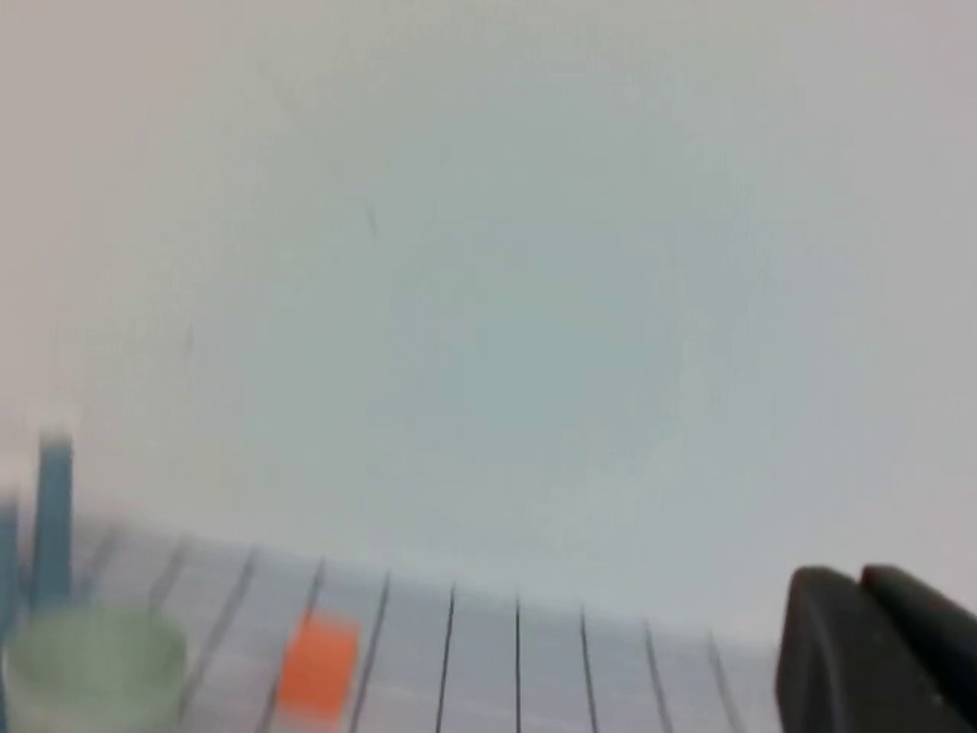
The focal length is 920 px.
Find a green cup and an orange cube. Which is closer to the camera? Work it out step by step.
Green cup: pixel (86, 668), depth ≈ 45.4 cm
Orange cube: pixel (321, 655), depth ≈ 51.0 cm
Comparison: 45.4 < 51.0
Answer: green cup
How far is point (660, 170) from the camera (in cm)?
53.8
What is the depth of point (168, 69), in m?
0.532
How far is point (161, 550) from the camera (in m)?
0.622
